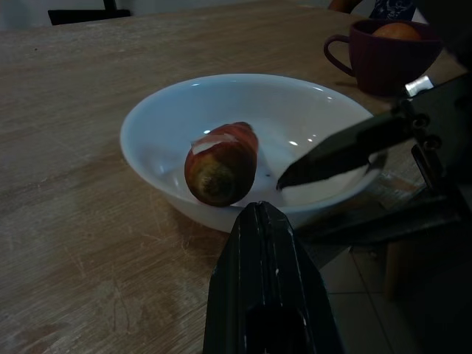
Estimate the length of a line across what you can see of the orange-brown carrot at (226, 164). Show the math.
True span ≈ 3.1 cm
Endpoints: (184, 164), (257, 164)
Apparent span = 257 − 184 = 73 px
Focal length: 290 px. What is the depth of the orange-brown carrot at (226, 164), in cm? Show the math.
Distance = focal length × true span / apparent span = 290 × 3.1 / 73 = 12.3 cm
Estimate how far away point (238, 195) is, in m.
0.12
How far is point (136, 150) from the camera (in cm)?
17.1
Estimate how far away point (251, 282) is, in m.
0.07
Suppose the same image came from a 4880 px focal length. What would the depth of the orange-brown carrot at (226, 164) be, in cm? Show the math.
Distance = focal length × true span / apparent span = 4880 × 3.1 / 73 = 207.2 cm
